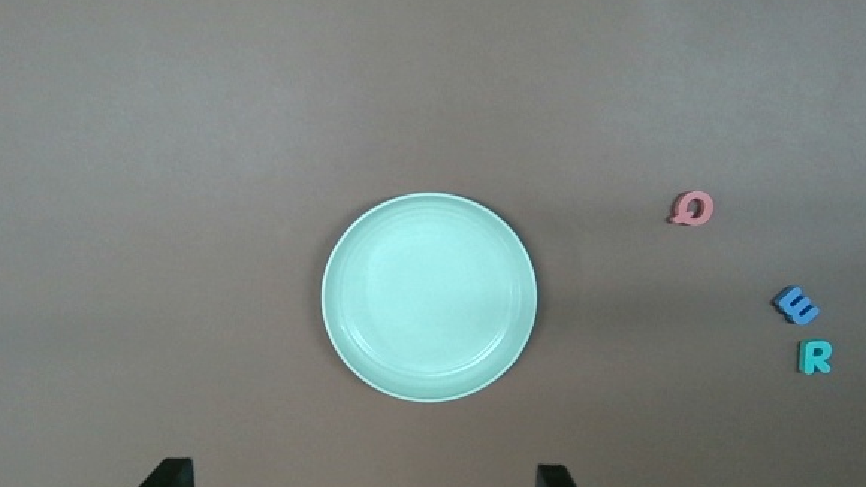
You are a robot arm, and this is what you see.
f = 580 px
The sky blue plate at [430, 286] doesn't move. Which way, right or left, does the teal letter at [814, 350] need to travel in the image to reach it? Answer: Left.
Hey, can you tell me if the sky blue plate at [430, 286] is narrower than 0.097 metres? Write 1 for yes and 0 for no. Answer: 0
